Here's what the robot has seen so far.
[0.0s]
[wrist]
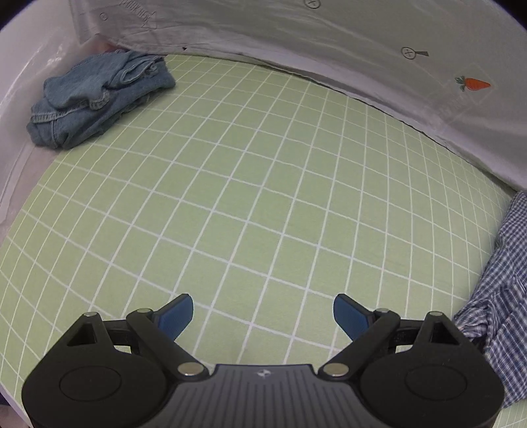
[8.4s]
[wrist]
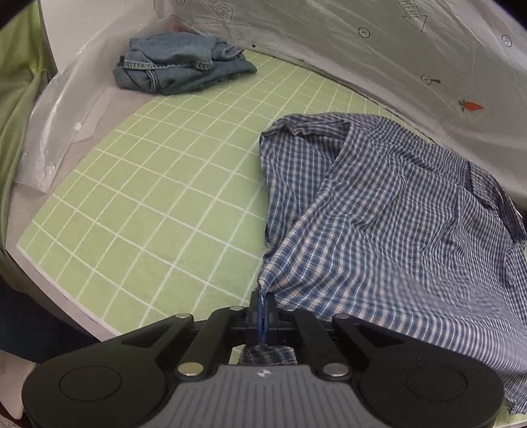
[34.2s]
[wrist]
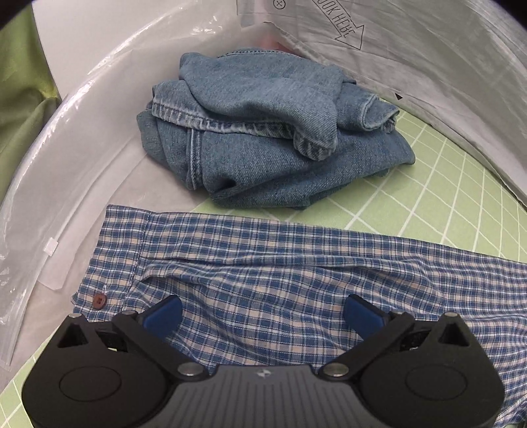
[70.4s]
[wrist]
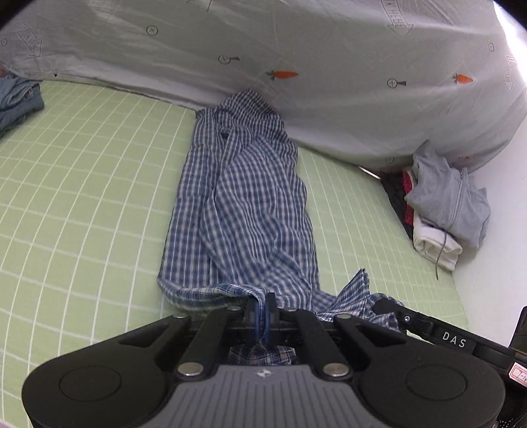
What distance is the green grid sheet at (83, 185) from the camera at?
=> roughly 10.8 inches
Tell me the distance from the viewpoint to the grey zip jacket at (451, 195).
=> roughly 21.3 inches
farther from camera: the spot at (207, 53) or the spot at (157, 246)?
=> the spot at (207, 53)
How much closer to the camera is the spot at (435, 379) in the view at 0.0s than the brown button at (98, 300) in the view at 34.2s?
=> 3.7 inches
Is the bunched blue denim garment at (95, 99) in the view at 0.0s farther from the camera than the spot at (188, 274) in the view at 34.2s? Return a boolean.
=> true
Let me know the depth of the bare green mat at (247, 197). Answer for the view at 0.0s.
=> roughly 10.2 inches
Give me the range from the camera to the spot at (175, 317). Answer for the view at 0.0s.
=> roughly 4.2 inches
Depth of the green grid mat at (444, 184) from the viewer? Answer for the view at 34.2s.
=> roughly 8.4 inches
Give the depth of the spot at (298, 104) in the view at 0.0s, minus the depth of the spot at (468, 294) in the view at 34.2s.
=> 8.0 inches
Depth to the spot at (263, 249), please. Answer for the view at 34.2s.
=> roughly 6.7 inches
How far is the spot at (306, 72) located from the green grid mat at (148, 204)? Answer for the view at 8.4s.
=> roughly 20.0 inches
